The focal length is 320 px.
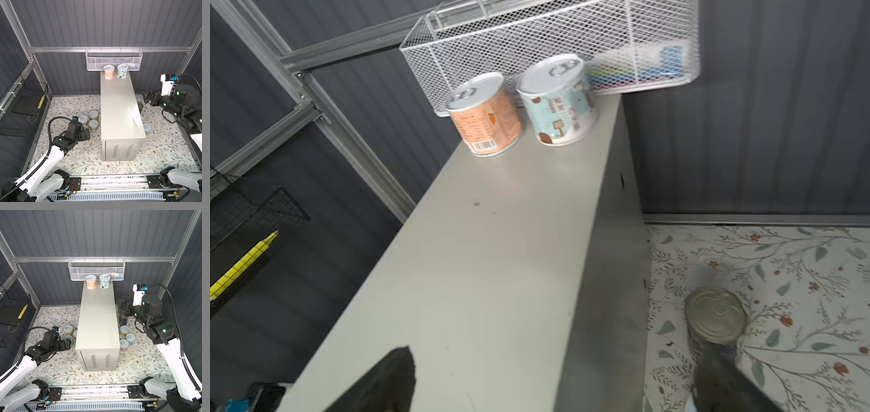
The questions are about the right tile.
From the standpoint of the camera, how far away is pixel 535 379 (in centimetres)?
19.7

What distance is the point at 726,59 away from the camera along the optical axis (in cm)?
43.4

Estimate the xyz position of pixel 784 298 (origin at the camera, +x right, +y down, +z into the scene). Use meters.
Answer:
(0.388, 0.137, 0.489)

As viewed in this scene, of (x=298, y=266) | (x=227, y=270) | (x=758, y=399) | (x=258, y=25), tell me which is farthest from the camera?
(x=298, y=266)

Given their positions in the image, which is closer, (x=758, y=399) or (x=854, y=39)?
(x=758, y=399)

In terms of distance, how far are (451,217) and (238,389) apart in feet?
2.253

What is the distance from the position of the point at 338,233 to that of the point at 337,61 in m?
0.399

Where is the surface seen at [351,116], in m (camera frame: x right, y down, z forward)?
(-0.463, -0.207, 0.794)

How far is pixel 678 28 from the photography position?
1.045 ft

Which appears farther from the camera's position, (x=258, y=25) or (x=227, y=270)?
(x=258, y=25)

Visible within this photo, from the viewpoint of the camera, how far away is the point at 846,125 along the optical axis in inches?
17.57

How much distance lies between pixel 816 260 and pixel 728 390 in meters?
0.596

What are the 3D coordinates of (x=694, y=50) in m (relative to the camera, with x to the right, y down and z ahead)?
(0.173, -0.163, 0.335)

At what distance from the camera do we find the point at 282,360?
73.5 cm

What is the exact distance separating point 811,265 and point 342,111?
1017 millimetres

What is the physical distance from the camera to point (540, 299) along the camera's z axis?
0.230 meters

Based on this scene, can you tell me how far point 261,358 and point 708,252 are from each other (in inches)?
36.32

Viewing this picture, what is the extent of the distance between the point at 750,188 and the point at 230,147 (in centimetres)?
100.2

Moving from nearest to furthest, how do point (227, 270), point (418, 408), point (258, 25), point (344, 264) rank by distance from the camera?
1. point (418, 408)
2. point (227, 270)
3. point (258, 25)
4. point (344, 264)

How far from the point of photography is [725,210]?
2.106 ft

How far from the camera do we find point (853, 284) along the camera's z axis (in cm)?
46.7

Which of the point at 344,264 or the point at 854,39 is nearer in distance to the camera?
the point at 854,39

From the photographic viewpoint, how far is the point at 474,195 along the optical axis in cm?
33.6
